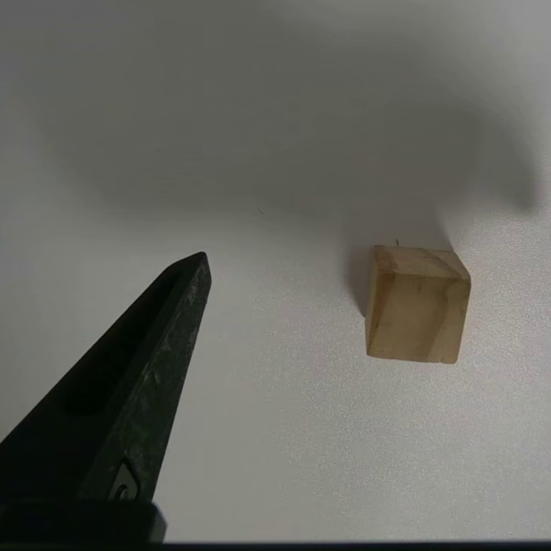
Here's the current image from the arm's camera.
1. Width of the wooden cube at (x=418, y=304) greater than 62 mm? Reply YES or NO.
NO
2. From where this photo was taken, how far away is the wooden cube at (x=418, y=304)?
130 mm
